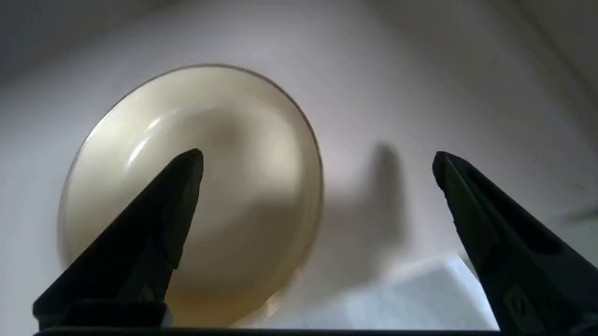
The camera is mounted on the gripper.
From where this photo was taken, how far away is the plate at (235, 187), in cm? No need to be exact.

18 cm.

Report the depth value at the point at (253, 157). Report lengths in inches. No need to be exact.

7 in.

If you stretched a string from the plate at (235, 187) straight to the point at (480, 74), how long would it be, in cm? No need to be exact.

15 cm.

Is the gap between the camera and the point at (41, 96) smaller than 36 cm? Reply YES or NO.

YES.

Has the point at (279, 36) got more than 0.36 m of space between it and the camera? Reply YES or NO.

NO.

